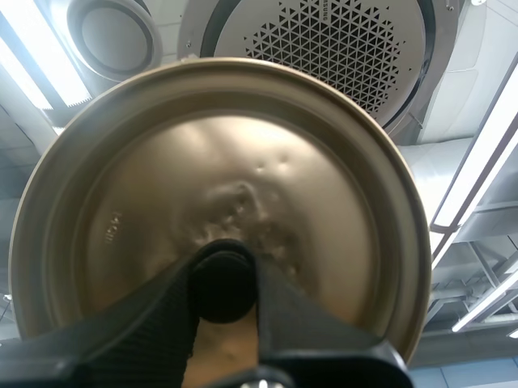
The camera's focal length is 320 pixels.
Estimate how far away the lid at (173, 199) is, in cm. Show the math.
Actual size ≈ 15.4 cm
Opposite edges: (26, 191), (423, 215)
Size in pixels = √((423 − 26)² + (215 − 191)²) = 398 px
Depth = focal length × actual size / size in pixels = 320 × 15.4 / 398 = 12.4 cm
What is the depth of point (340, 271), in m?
0.139
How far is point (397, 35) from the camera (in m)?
0.943
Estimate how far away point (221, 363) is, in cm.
12.8
